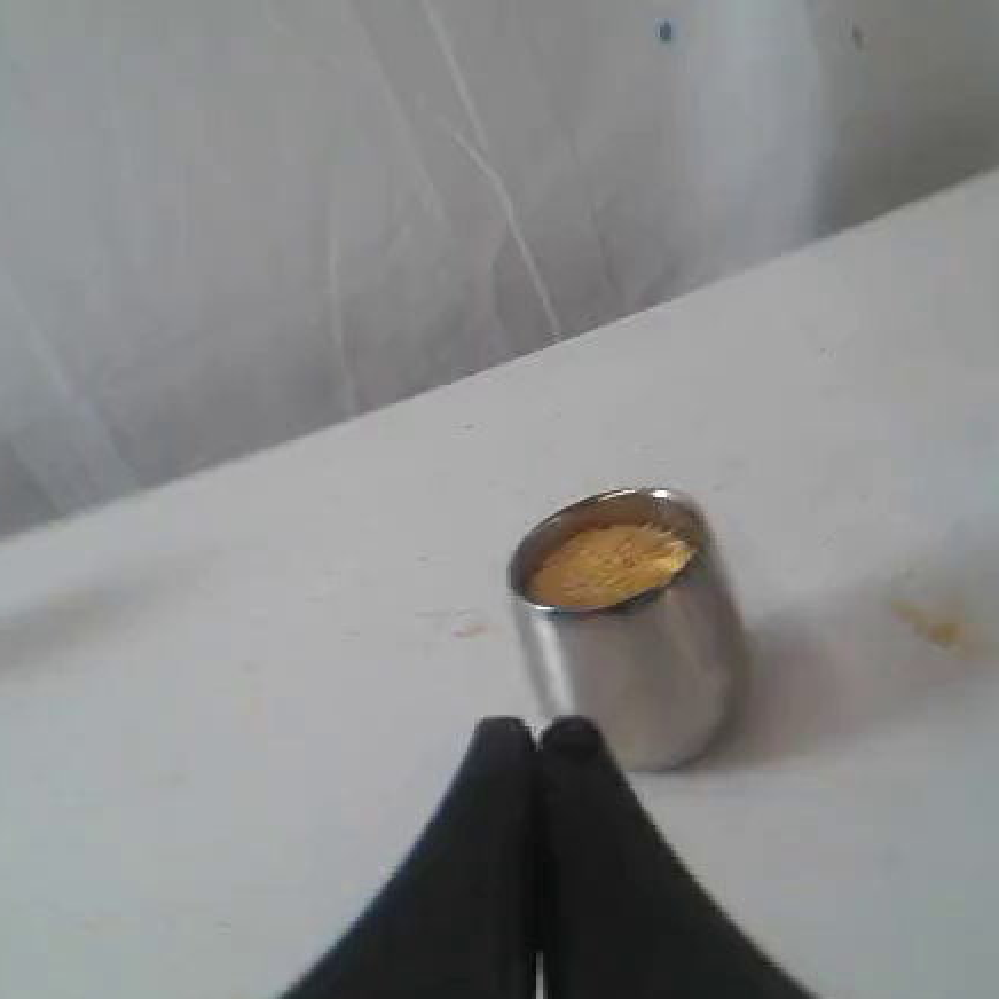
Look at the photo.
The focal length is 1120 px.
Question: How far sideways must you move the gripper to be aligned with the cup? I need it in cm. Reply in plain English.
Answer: 3.0 centimeters right.

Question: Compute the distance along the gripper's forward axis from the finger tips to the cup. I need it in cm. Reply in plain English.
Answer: 19.5 centimeters in the pointing direction.

